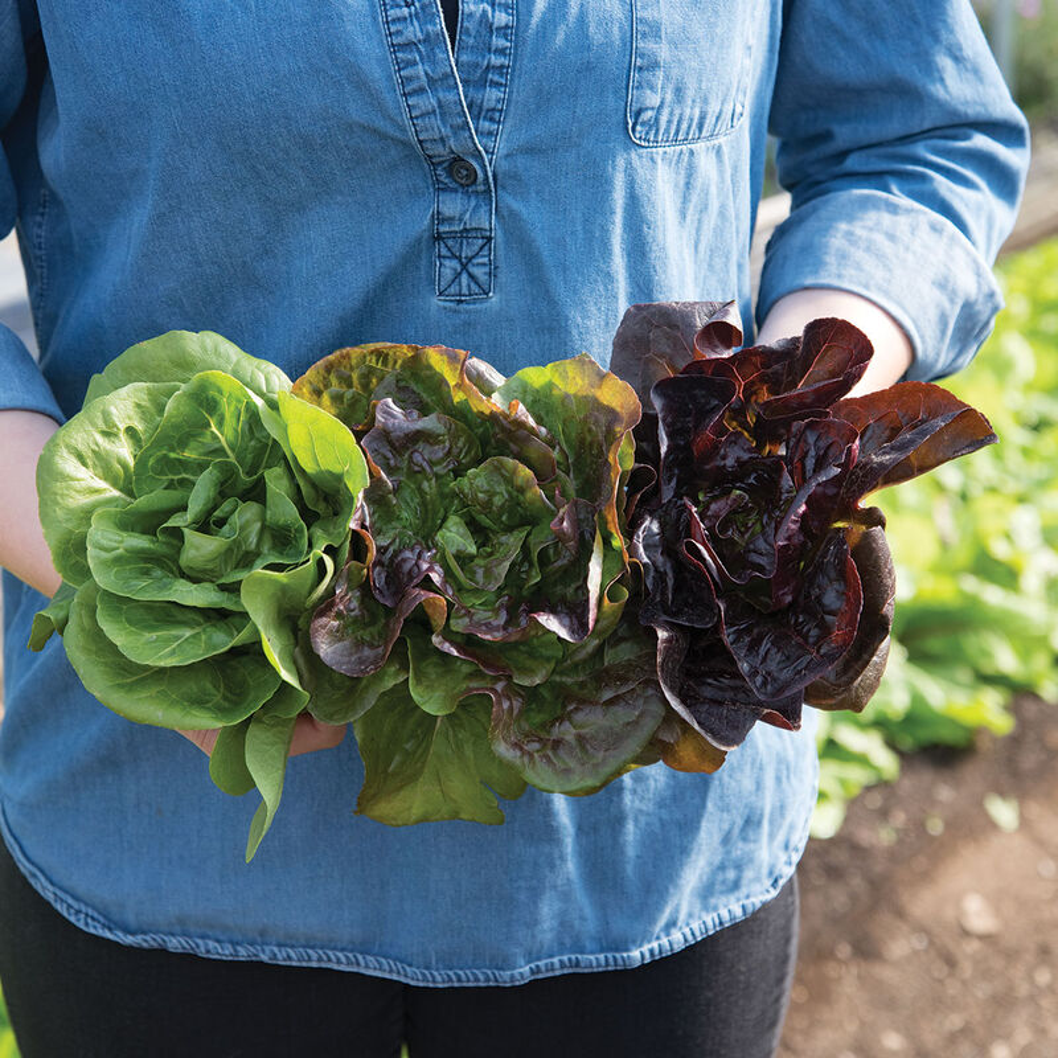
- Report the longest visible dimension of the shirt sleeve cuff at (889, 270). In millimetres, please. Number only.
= 115
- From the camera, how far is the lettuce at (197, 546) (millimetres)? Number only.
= 702
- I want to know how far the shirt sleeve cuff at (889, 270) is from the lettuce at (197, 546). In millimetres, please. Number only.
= 376
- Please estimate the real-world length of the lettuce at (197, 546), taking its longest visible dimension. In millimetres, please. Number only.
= 211
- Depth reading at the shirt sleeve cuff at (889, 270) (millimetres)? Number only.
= 875
